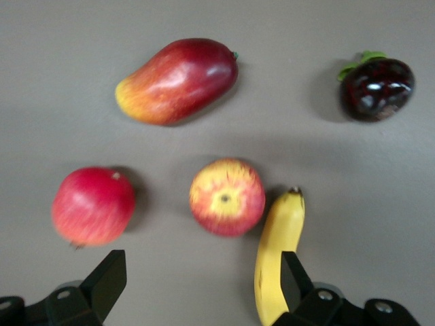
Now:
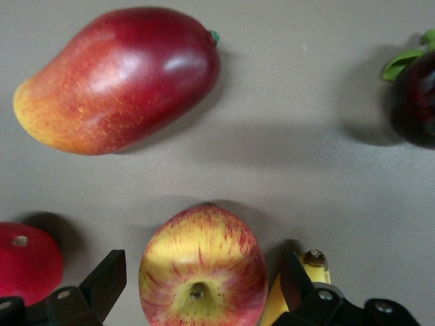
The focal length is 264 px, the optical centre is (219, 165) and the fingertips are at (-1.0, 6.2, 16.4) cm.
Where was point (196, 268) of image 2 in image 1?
[225, 183]
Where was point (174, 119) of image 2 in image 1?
[210, 103]
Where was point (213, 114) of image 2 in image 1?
[231, 101]
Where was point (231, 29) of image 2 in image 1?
[244, 49]
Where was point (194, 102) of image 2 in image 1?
[222, 93]
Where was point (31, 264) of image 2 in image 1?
[123, 190]
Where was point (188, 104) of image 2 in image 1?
[219, 94]
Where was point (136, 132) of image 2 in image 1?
[189, 110]
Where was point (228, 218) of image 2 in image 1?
[242, 162]
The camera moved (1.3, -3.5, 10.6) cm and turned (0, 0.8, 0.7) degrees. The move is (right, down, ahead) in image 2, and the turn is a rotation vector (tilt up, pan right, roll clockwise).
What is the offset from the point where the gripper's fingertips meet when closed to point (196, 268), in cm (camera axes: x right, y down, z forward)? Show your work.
In image 1: (225, 183)
Lens distortion: small
Without the rotation = (225, 183) rotated by (0, -0.8, -0.7) degrees = (222, 183)
Shift in y = 183 - 268 = -85 px
Pixels from centre = 183 - 165 = 18 px
Depth = (focal length × move down - pixels from centre × move ahead) / shift = (264 × (-3.5) - 18 × 10.6) / (-85) = (-924 - 190.8) / (-85) = -1114.8 / (-85) = 13.1 cm
Right of the camera = (x - centre x) × depth / focal length = (196 - 219) × 13.1 / 264 = -1.1 cm
Down from the camera = (y - centre y) × depth / focal length = (268 - 165) × 13.1 / 264 = 5.1 cm
From the fingertips = (right, down, depth) - fingertips = (-1.1, 5.1, 13.1) - (-1.0, 6.2, 16.4) = (-0.1, -1.1, -3.3) cm
Between the fingers? maybe
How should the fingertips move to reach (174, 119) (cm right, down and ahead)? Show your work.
In image 1: (210, 103)
Lens distortion: small
Without the rotation = (210, 103) rotated by (0, -0.8, -0.7) degrees = (206, 103)
Shift in x = 206 - 174 = 32 px
Pixels from centre = 206 - 219 = -13 px
Depth = (focal length × move right - pixels from centre × move ahead) / shift = (264 × 1.3 - (-13) × 10.6) / 32 = (343.2 - (-137.8)) / 32 = 481 / 32 = 15.0 cm
Right of the camera = (x - centre x) × depth / focal length = (174 - 219) × 15.0 / 264 = -2.6 cm
Down from the camera = (y - centre y) × depth / focal length = (119 - 165) × 15.0 / 264 = -2.6 cm
From the fingertips = (right, down, depth) - fingertips = (-2.6, -2.6, 15.0) - (-1.0, 6.2, 16.4) = (-1.6, -8.8, -1.4) cm
Between the fingers? no
